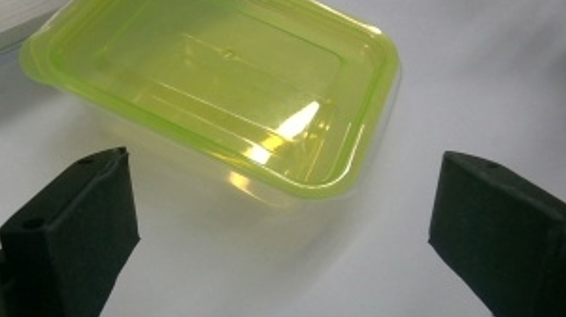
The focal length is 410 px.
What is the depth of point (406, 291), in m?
0.200
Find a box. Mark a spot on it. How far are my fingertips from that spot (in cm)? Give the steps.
Where the fingertips would meet: pixel (274, 167), depth ≈ 10.8 cm
Box: pixel (221, 72), depth ≈ 18.9 cm
Forward = object depth − fingertip depth = 18.9 − 10.8 = 8.1 cm
Right of the fingertips ≈ -2.1 cm
Down from the fingertips ≈ -4.7 cm
Total distance = √(forward² + right² + down²) = √(8.1² + (-2.1)² + (-4.7)²) = 9.6 cm
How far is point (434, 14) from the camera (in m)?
0.303
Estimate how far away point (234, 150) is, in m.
0.166
